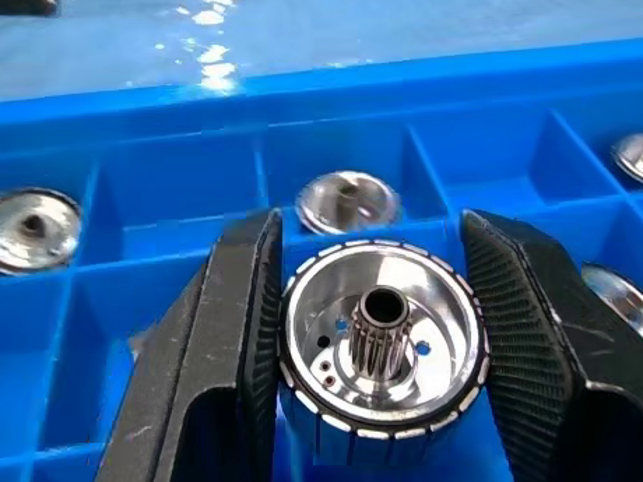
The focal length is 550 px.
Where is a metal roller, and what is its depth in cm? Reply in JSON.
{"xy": [380, 354], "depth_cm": 8.1}
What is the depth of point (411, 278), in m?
0.092
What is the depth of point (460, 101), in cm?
17.9
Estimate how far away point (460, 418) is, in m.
0.079
